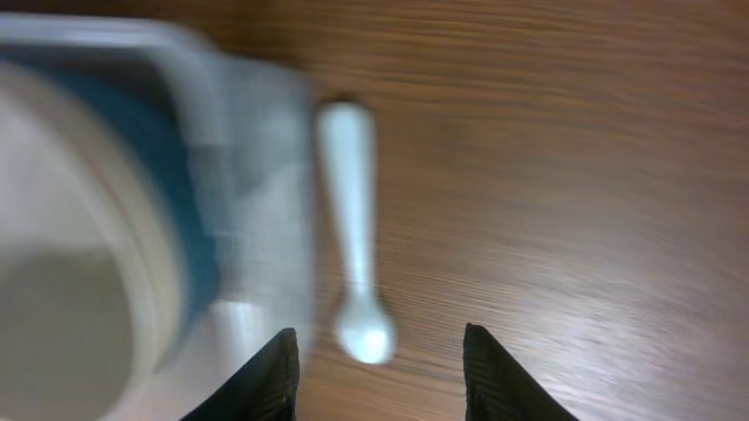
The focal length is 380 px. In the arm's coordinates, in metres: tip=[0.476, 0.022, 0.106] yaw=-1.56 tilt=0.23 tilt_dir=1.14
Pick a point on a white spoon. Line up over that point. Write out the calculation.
White spoon: pixel (365, 329)
Where the gripper would land: (416, 206)
Error right in the picture ≈ -0.028 m
Error up in the picture ≈ -0.083 m
Picture right, in the arm's axes = (cos(yaw), sin(yaw)) = (cos(-1.56), sin(-1.56)) = (0.011, -1.000)
Picture up, in the arm's axes = (-sin(yaw), cos(yaw)) = (1.000, 0.011)
Move = error right × picture right + error up × picture up = -0.028 × (0.011, -1.000) + (-0.083) × (1.000, 0.011) = (-0.083, 0.027) m
Target = tip + move = (0.476, 0.022) + (-0.083, 0.027) = (0.393, 0.049) m
Length of the move = √((-0.083)² + 0.027²) = 0.087 m
Lined up before moving (within 0.02 m)? 0.087 ≥ 0.02, so no
